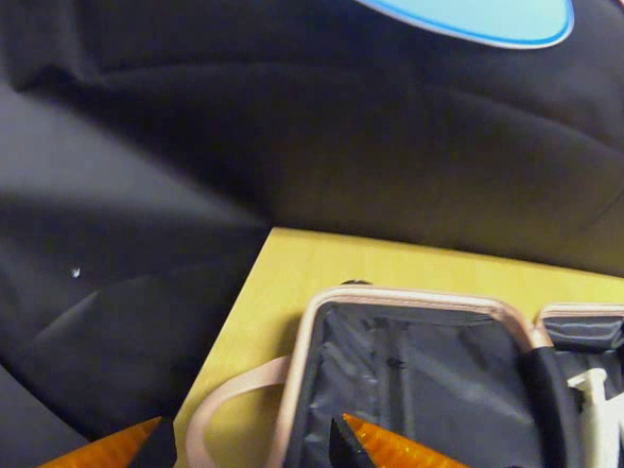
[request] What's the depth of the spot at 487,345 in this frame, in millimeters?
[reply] 290 millimeters
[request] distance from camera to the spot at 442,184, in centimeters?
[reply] 38.6 centimeters
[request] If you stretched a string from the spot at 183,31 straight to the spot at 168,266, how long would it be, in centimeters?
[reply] 36.2 centimeters
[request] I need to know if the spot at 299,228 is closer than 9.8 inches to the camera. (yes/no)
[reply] No
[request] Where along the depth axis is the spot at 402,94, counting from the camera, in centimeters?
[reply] 30.7 centimeters
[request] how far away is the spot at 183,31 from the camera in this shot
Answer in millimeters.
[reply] 260 millimeters
